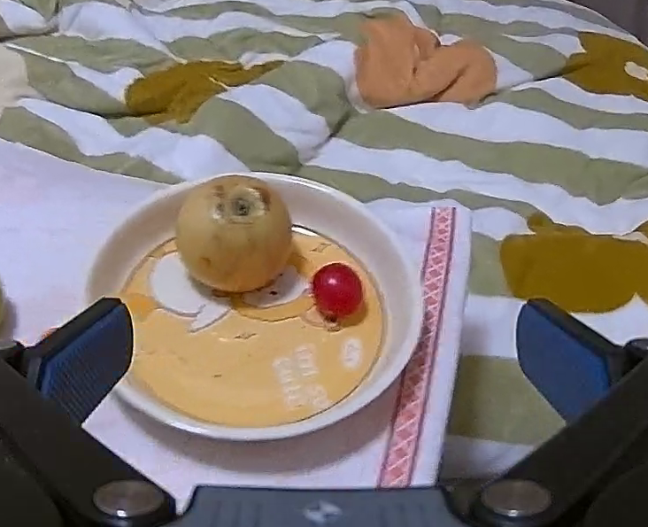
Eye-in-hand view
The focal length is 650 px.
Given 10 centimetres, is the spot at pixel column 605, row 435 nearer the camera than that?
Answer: Yes.
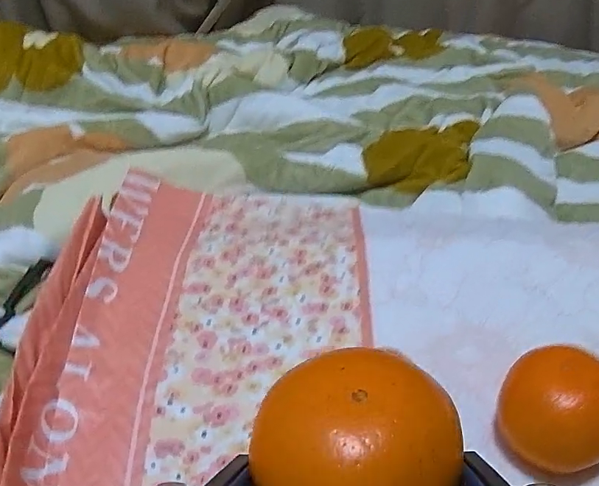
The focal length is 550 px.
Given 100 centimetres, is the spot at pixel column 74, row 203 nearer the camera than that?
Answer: Yes.
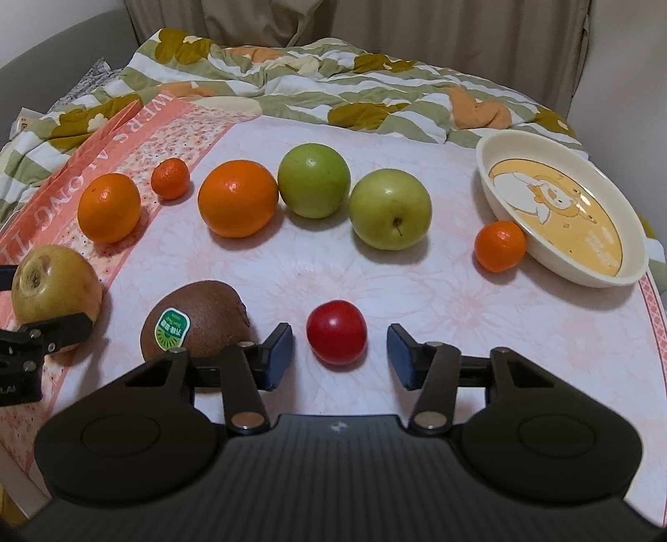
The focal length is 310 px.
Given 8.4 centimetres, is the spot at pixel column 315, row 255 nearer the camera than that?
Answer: No.
